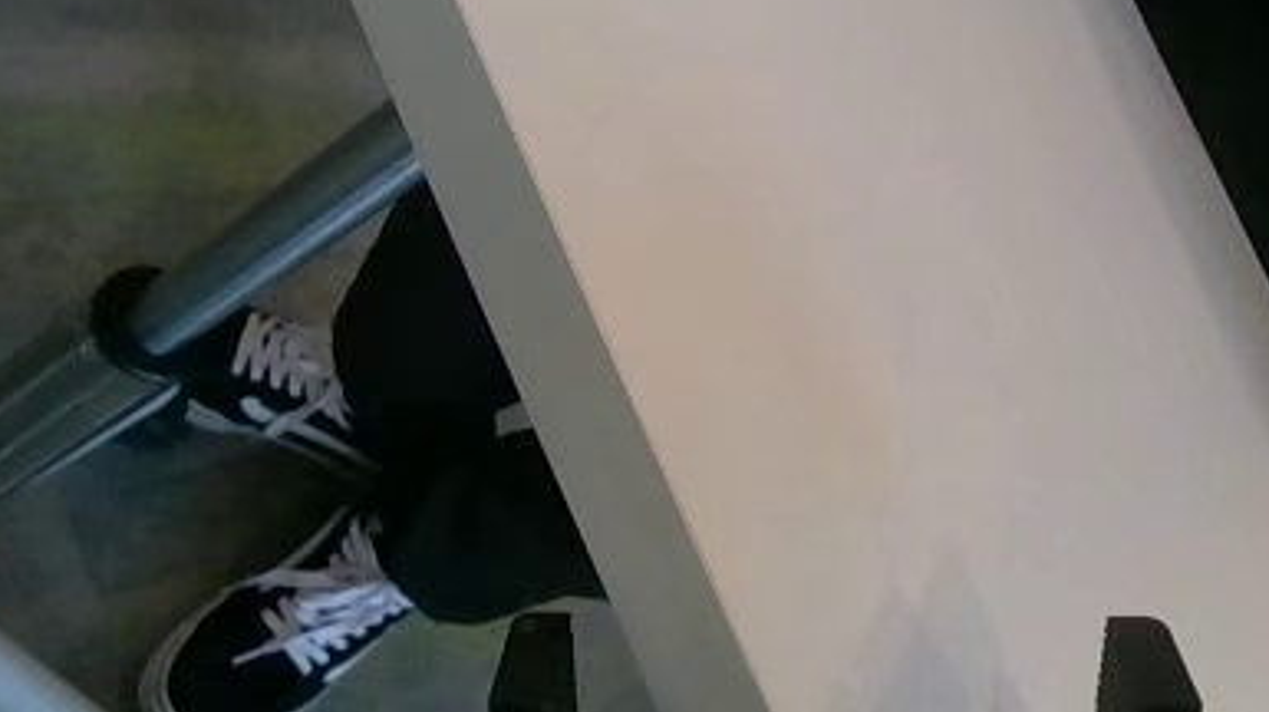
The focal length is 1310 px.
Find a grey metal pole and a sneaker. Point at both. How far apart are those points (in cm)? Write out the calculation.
Grey metal pole: at (60, 397), depth ≈ 53.6 cm
Sneaker: at (258, 654), depth ≈ 91.0 cm
Gap across the image ≈ 21.8 cm
Depth gap = 91.0 - 53.6 = 37.4 cm
Distance = √(gap across the image² + depth gap²) = √(21.8² + 37.4²) = 43.3 cm
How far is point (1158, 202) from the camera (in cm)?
40.0
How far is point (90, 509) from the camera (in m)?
0.915
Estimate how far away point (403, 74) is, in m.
0.155
